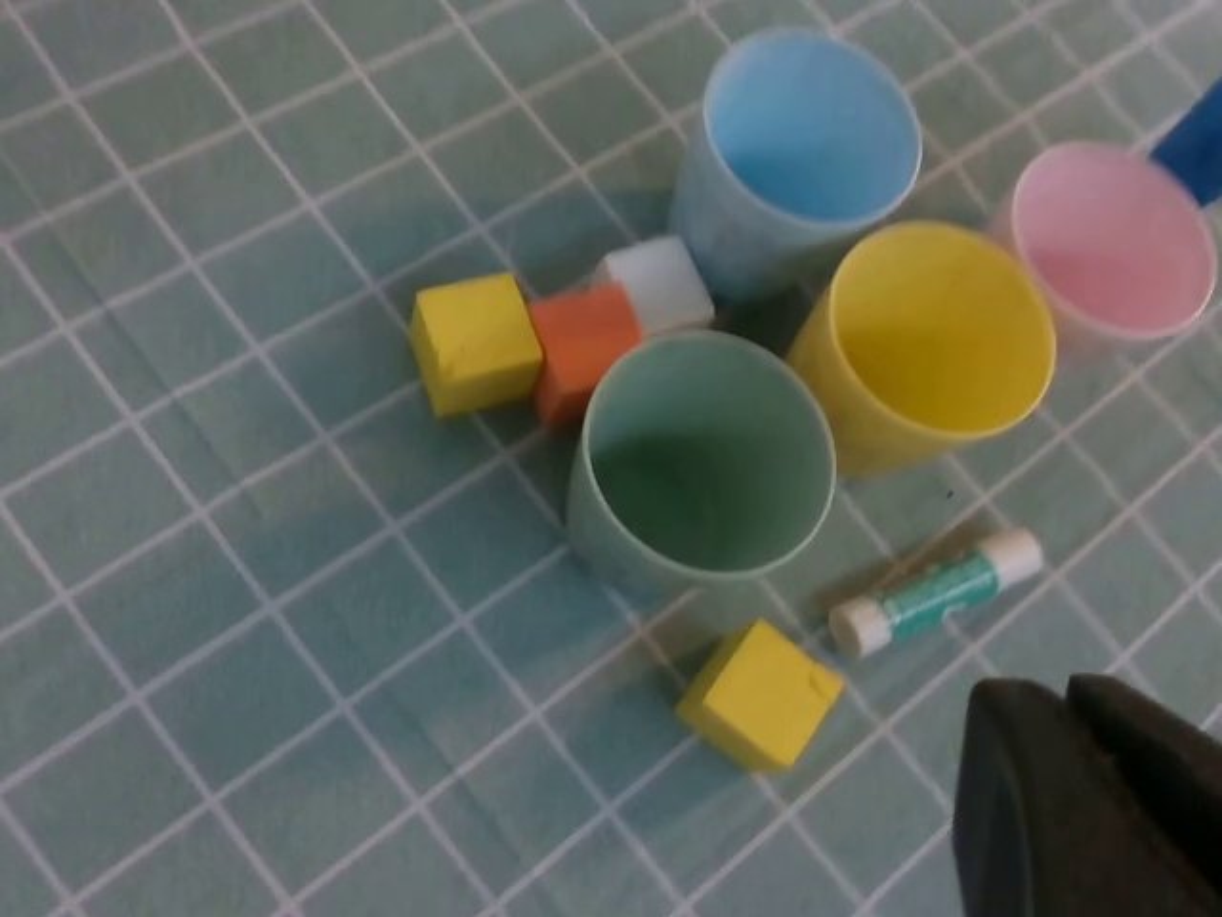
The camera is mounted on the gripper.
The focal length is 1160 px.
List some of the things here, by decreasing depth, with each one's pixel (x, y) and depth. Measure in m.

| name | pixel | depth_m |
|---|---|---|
| pink cup | [1117, 251] | 0.435 |
| blue cup | [804, 142] | 0.432 |
| yellow cup | [928, 339] | 0.421 |
| white cube | [665, 291] | 0.414 |
| green cup | [703, 459] | 0.403 |
| glue stick | [865, 625] | 0.402 |
| orange cube | [581, 335] | 0.391 |
| yellow cube | [476, 346] | 0.383 |
| yellow cube | [760, 700] | 0.366 |

